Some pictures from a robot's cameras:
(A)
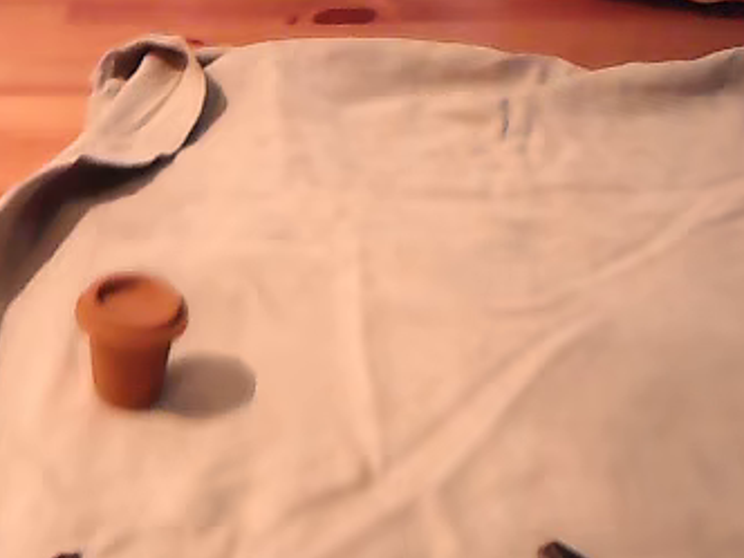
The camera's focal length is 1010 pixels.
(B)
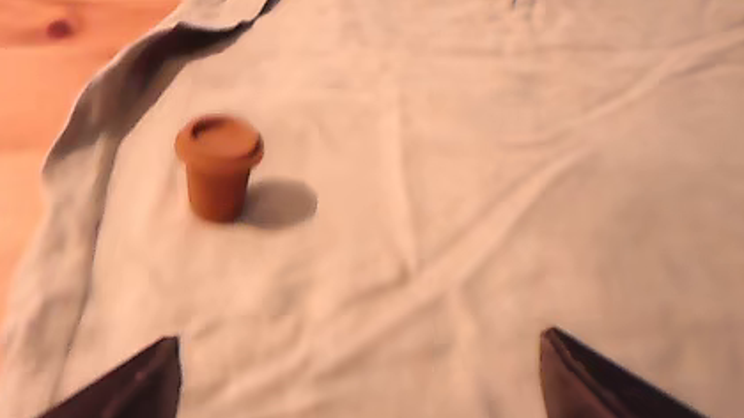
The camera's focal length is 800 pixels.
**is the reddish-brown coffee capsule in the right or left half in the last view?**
left

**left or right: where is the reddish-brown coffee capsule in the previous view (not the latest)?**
left

